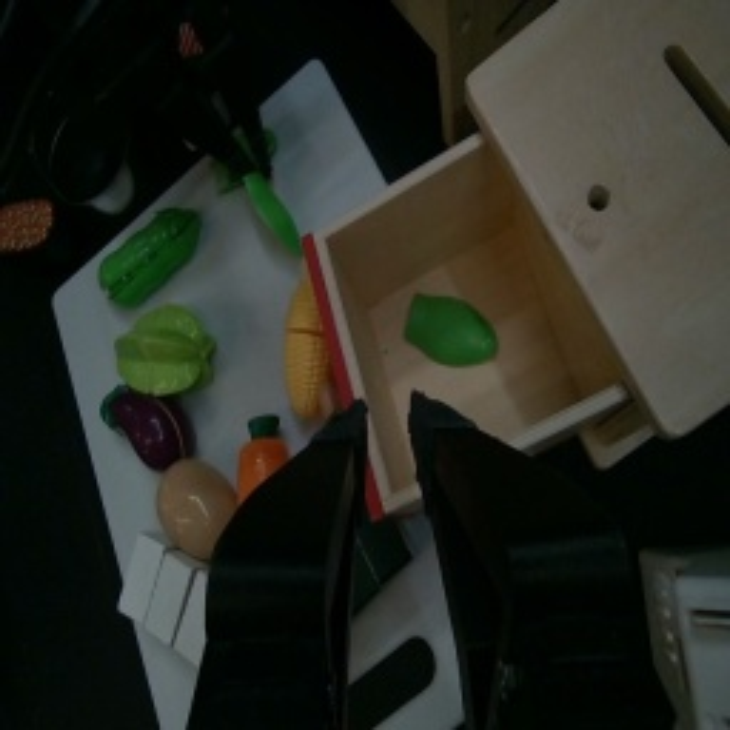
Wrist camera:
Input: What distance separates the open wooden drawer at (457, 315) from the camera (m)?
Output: 0.279 m
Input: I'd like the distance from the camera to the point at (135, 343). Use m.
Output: 0.298 m
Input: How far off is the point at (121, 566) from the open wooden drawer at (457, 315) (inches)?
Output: 10.3 in
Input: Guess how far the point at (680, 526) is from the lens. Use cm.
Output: 24.5 cm
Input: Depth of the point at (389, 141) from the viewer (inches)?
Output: 13.1 in
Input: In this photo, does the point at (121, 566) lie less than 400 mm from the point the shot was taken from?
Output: yes
